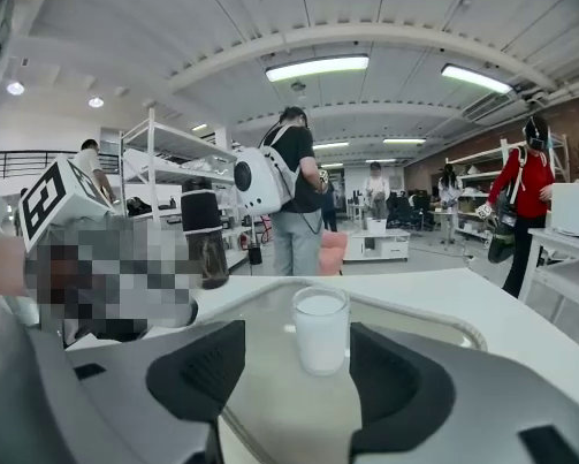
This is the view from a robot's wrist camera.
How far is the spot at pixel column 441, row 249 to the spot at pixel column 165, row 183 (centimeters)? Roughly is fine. 461 cm
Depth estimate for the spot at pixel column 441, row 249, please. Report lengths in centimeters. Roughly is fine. 257 cm
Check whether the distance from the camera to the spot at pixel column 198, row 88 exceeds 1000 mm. yep
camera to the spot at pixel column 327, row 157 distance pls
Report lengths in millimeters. 5066 mm
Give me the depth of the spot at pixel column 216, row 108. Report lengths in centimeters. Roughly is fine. 285 cm
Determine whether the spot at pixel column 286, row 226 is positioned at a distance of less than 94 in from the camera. yep
